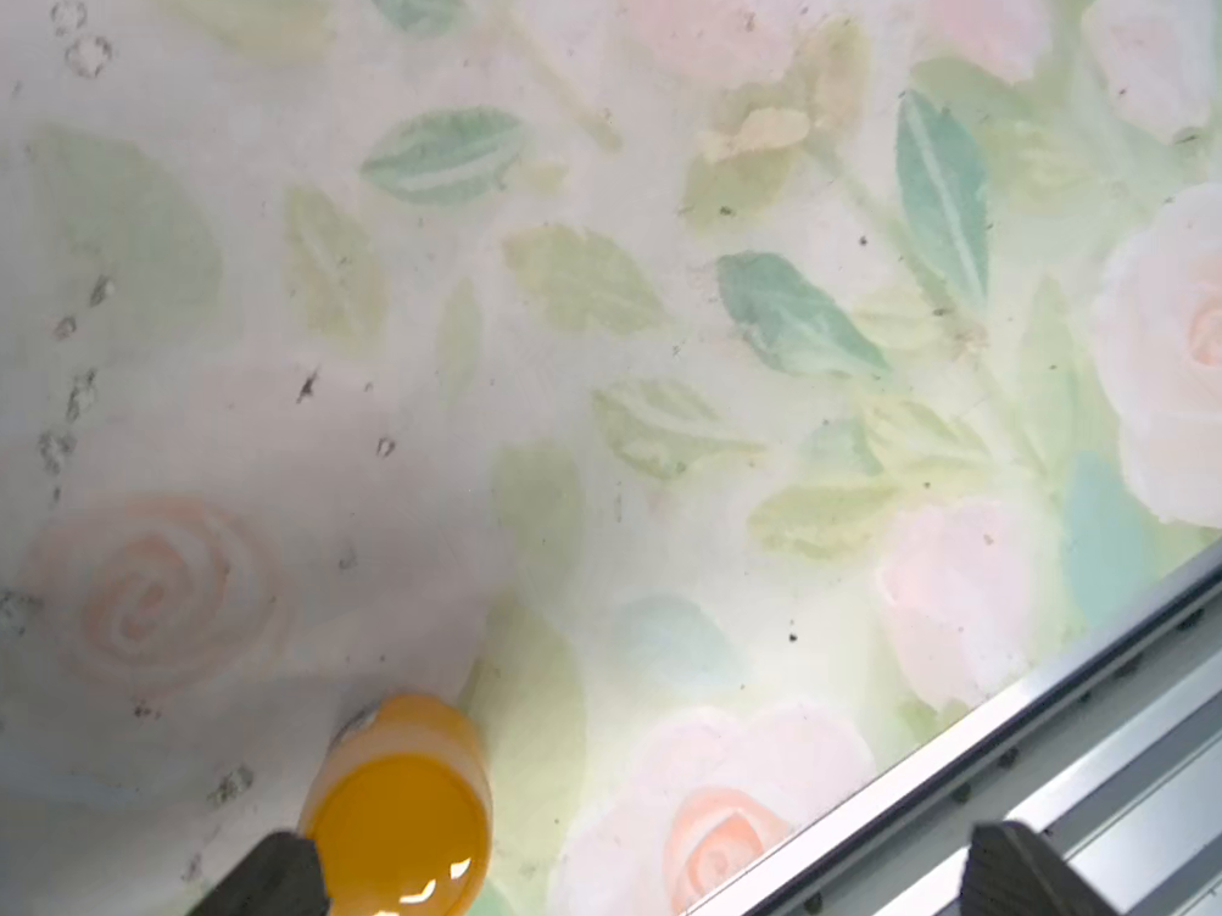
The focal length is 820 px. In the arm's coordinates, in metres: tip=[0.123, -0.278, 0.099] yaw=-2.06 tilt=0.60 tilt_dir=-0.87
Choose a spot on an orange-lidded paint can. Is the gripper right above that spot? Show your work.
Orange-lidded paint can: at (400, 839)
Where the gripper would land: (543, 653)
Gap right in the image ≈ -0.029 m
Gap up in the image ≈ -0.019 m
Image right, in the arm's axes = (cos(yaw), sin(yaw)) = (cos(-2.06), sin(-2.06)) = (-0.470, -0.883)
Image up, in the arm's axes = (-sin(yaw), cos(yaw)) = (0.883, -0.470)
Move = gap right · image right + gap up · image up = -0.029 · (-0.470, -0.883) + (-0.019) · (0.883, -0.470) = (-0.003, 0.035) m
Target = tip + move = (0.123, -0.278) + (-0.003, 0.035) = (0.120, -0.243) m
Length of the move = √((-0.003)² + 0.035²) = 0.035 m
Lined up (within 0.02 m)? 0.035 ≥ 0.02, so no
